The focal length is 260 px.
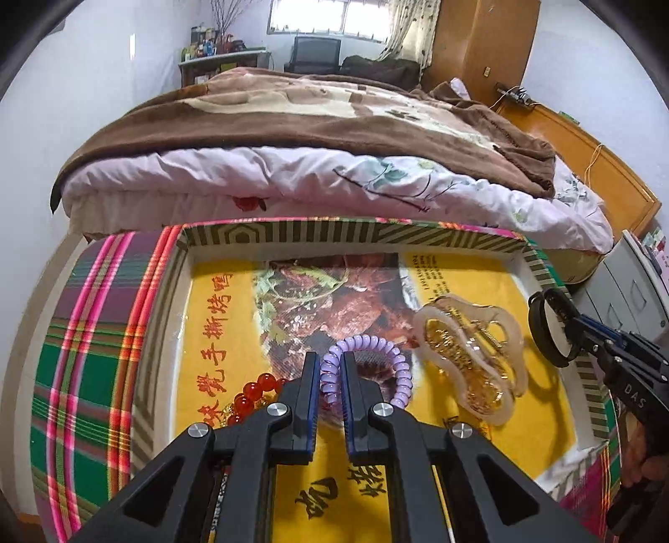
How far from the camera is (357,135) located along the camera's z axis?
0.518 meters

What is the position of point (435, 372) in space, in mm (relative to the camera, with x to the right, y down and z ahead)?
(68, 53, 154)

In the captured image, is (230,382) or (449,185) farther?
(449,185)

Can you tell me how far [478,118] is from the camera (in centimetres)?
105.5

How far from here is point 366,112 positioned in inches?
27.03

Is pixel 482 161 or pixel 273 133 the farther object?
pixel 482 161

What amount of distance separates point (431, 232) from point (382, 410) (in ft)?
0.553

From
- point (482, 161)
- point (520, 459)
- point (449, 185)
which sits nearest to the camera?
point (520, 459)

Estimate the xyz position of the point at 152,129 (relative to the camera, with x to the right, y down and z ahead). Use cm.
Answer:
(-42.8, -38.9, 40.7)

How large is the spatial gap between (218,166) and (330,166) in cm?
20.7

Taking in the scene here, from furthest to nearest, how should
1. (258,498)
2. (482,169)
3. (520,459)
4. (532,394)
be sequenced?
1. (482,169)
2. (532,394)
3. (520,459)
4. (258,498)

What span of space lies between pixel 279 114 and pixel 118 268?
60.5 centimetres

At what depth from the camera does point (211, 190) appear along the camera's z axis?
0.417m

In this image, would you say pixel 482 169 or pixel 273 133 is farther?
pixel 482 169

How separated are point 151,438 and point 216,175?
438mm

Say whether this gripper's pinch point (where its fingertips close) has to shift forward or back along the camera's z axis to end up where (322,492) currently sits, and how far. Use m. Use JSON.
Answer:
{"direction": "back", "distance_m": 0.026}

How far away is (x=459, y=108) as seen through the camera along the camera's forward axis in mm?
1100

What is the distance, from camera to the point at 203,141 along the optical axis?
0.412 meters

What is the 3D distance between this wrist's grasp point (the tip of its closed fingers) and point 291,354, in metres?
0.032

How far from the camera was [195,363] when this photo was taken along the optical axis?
140mm

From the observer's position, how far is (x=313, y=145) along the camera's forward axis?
1.499 feet

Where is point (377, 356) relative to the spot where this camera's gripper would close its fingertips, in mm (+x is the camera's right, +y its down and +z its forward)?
(27, 3, 15)

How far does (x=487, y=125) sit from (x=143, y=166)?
1.547 metres

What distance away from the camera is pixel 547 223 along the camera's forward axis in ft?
1.654

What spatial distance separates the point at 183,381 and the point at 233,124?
0.581 metres

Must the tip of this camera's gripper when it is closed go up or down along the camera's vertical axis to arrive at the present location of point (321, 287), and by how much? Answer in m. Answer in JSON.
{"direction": "up", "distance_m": 0.038}

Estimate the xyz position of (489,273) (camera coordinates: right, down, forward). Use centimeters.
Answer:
(15.8, -1.8, 22.2)
